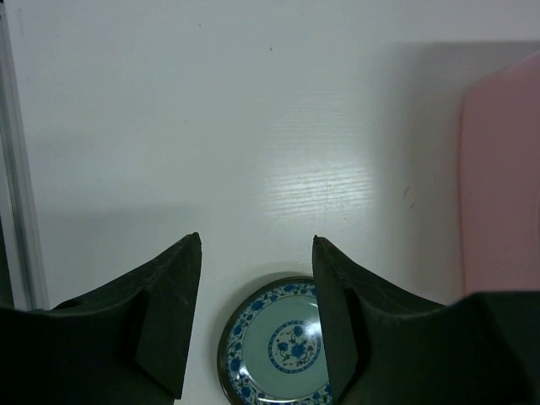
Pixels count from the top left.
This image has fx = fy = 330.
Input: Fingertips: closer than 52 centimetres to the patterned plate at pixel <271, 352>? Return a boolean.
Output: True
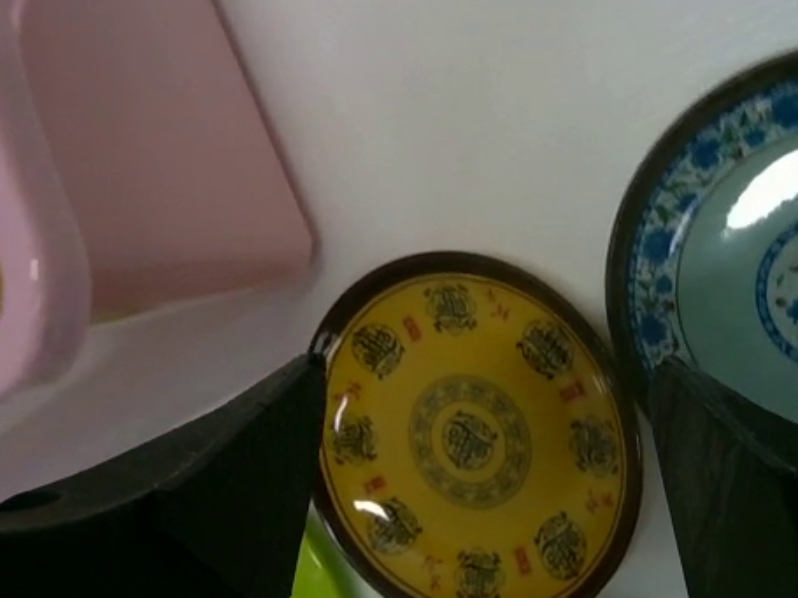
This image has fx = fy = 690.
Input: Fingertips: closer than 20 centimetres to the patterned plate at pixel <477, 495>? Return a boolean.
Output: True
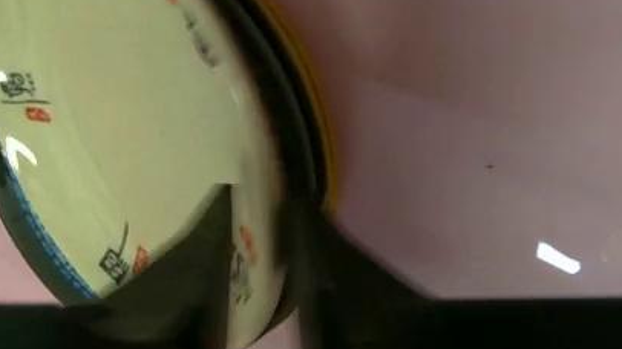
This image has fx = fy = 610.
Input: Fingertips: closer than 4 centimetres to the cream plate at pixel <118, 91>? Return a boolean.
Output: False
